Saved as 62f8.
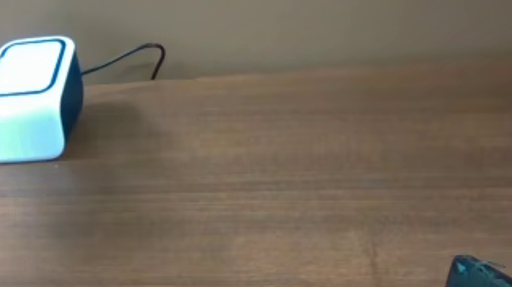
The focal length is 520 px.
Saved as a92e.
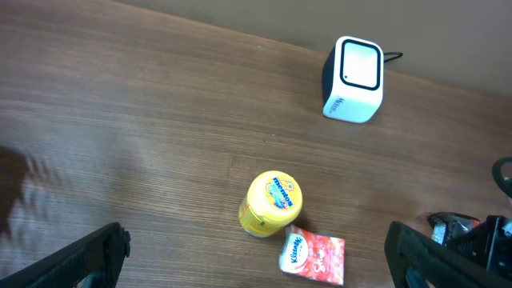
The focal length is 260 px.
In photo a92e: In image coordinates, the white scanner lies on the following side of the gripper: right.
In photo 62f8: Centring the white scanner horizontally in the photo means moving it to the right.
